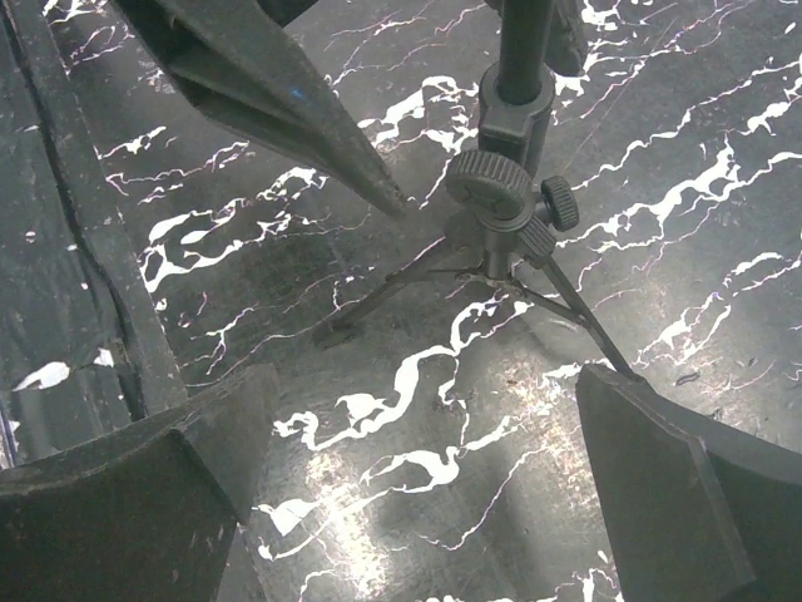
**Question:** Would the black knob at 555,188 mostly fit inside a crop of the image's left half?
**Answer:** No

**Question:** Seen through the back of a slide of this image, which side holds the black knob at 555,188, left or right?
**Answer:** Left

